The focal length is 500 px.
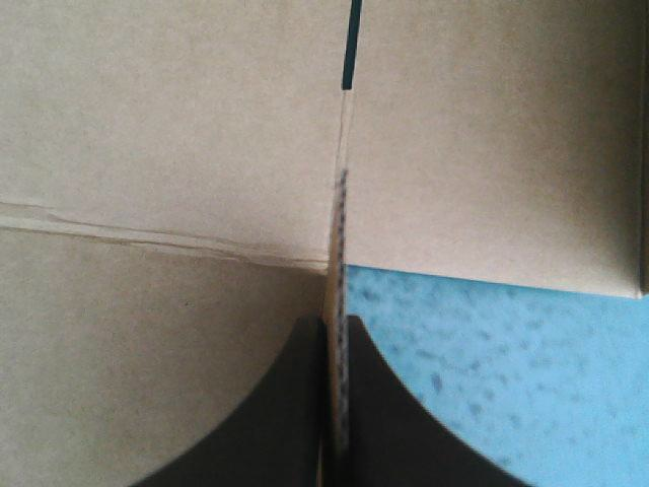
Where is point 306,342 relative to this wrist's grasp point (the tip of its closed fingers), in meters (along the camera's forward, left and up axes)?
(-0.020, 0.005, 0.007)

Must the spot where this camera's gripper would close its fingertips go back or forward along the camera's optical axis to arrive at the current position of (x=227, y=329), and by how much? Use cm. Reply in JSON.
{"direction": "forward", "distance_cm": 4.4}

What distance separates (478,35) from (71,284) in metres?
0.17

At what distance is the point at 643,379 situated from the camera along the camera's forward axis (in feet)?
0.61

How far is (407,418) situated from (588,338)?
5.37 inches

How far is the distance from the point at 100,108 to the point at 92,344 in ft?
0.25

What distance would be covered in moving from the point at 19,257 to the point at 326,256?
98 millimetres

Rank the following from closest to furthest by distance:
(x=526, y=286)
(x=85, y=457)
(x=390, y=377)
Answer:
(x=390, y=377) → (x=85, y=457) → (x=526, y=286)

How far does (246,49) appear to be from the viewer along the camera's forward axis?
178 mm

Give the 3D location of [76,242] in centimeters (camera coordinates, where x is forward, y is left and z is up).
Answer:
(16.3, 8.0, -0.7)

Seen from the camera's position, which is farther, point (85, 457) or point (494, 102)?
point (494, 102)

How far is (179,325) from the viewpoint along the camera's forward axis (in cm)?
16.4

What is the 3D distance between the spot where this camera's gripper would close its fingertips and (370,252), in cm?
6.0

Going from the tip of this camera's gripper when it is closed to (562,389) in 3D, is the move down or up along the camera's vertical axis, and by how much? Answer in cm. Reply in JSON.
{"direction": "down", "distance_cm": 2.8}

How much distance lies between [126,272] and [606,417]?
0.576 ft

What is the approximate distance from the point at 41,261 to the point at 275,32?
110 mm

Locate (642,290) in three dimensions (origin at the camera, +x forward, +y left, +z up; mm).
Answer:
(189, -119, -26)

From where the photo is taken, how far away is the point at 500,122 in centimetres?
18.9

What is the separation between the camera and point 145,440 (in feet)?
0.52

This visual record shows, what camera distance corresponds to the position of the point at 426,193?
0.18 metres

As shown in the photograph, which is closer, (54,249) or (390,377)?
(390,377)

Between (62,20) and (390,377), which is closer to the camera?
(390,377)

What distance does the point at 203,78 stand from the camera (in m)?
0.17

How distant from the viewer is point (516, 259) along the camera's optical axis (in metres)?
0.18

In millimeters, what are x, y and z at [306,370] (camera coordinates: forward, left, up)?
(92, 3, -28)

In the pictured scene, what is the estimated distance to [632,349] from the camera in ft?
0.61

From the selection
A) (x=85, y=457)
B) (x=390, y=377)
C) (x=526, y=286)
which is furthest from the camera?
(x=526, y=286)
